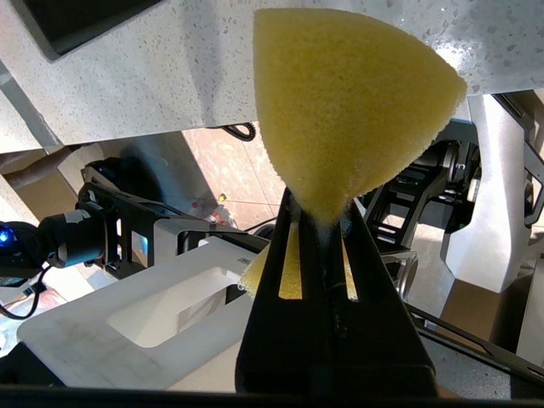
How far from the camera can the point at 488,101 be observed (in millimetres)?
719

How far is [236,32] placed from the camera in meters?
0.243

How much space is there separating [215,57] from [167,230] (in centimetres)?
30.3

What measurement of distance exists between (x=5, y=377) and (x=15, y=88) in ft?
1.371

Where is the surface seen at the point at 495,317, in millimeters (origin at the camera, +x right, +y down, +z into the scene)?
(630, 319, 1007)

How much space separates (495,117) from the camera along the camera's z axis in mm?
729

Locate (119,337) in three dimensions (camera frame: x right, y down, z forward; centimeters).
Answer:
(-12.0, 10.5, 28.9)

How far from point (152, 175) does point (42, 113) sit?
1.857m

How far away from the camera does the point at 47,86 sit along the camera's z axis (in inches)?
17.92

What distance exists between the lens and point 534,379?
286mm

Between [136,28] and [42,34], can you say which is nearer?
[136,28]

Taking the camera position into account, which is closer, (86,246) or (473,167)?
(86,246)

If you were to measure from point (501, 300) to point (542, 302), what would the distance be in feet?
0.370

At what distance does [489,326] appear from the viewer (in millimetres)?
993

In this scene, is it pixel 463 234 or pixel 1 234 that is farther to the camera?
pixel 463 234

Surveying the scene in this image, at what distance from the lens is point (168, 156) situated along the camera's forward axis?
2076 mm

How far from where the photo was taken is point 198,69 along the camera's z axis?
0.931 feet
